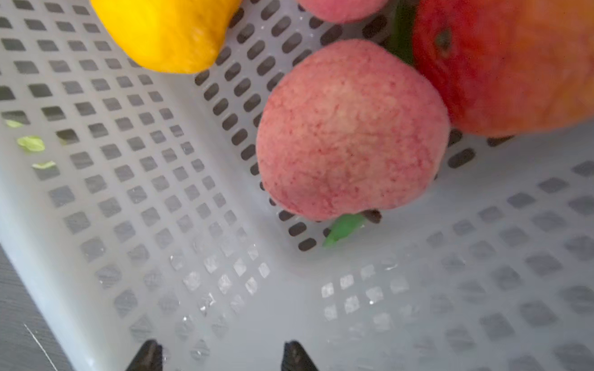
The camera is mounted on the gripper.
Q1. Now determine: the spot at pixel column 518, row 13 or the spot at pixel column 416, row 257, which is farther from the camera?
A1. the spot at pixel column 416, row 257

Q2. depth of the spot at pixel column 16, row 73
No need to be exact.
A2. around 96 mm

Q3. distance from camera to the spot at pixel column 313, row 74? No need to be exact.
A3. around 114 mm

